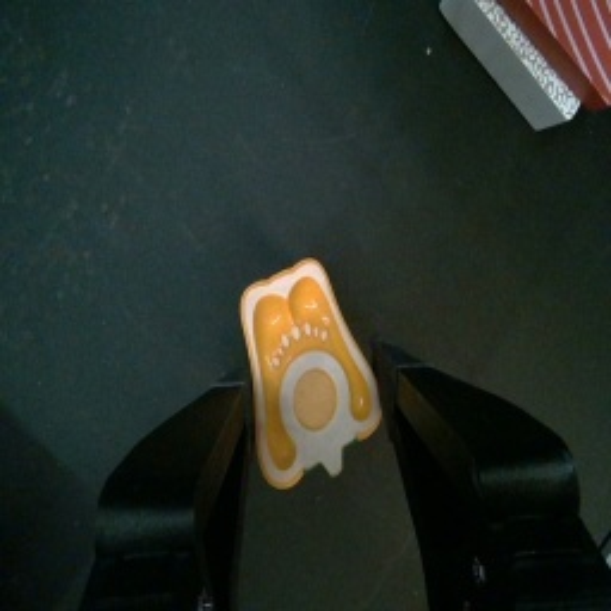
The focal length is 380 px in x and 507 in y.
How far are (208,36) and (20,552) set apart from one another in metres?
0.17

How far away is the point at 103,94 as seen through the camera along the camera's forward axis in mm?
129

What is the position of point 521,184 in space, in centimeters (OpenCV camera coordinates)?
(8.7, -3.7, 15.0)

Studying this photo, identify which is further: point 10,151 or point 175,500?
point 10,151

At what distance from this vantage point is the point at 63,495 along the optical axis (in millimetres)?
146

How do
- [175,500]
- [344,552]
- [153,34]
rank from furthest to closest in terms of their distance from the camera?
[344,552] → [153,34] → [175,500]

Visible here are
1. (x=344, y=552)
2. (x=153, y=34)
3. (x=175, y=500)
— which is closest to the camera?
(x=175, y=500)

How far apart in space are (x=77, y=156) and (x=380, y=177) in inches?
4.33

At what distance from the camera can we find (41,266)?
0.441 ft

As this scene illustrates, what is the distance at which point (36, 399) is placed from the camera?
14.1 cm

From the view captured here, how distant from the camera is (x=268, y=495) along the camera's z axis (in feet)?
0.52

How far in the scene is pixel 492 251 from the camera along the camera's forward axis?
153mm

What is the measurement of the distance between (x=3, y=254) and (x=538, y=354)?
213mm

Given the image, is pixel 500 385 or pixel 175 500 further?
pixel 500 385

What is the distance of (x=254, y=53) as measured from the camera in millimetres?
133

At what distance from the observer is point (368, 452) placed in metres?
0.16

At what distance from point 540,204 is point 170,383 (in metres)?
0.16

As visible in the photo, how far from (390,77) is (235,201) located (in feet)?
0.22

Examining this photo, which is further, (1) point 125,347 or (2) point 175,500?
(1) point 125,347

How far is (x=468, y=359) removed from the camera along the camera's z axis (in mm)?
158

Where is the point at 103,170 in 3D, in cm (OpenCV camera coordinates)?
(-7.2, -3.7, 13.2)

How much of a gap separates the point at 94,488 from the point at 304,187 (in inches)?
4.80

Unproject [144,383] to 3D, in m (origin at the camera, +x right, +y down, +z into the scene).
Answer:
(-0.063, 0.022, 0.145)
